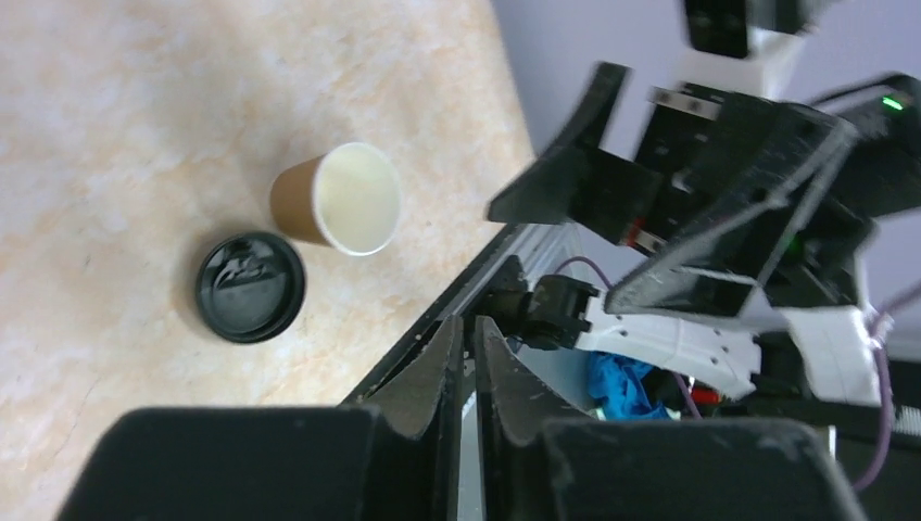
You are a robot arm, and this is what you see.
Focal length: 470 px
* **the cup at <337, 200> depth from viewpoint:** 42.3cm.
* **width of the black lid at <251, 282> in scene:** 8.9cm.
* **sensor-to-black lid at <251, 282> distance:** 38.6cm.
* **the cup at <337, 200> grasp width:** 10.3cm.
